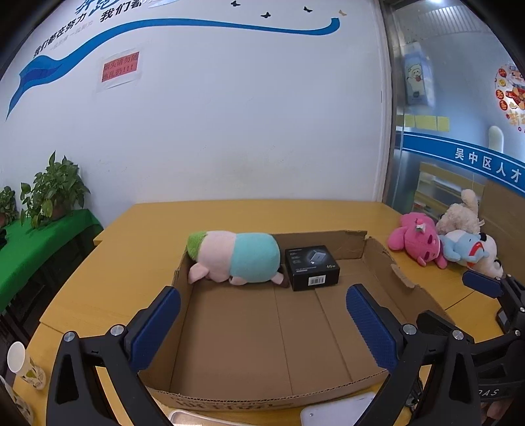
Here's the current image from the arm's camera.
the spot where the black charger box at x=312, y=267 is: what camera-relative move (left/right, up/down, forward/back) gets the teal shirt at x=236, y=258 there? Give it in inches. 5.8 inches right / 0.9 inches down / 1.1 inches forward
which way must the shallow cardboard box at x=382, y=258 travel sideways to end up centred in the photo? left
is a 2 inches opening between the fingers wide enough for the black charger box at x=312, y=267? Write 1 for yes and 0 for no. 0
